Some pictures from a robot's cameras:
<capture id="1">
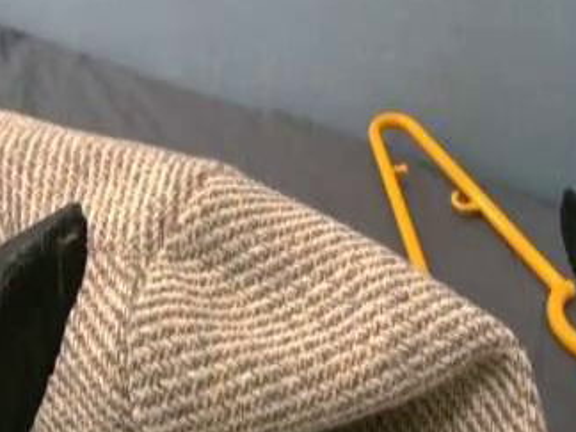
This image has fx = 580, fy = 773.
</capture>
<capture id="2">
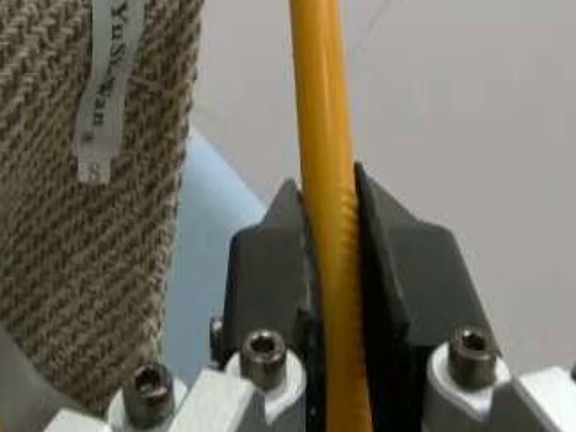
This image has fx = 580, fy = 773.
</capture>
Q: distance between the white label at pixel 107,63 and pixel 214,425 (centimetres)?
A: 10.5 cm.
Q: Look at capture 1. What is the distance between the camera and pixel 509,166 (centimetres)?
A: 55.2 cm.
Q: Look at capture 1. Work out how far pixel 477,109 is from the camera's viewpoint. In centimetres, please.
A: 54.2 cm.
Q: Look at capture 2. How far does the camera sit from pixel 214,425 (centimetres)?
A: 7.4 cm.
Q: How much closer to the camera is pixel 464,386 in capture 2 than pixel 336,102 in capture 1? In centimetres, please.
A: 52.0 cm.
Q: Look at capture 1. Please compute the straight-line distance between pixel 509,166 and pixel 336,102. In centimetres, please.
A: 17.7 cm.
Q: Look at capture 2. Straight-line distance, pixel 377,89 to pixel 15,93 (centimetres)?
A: 60.6 cm.
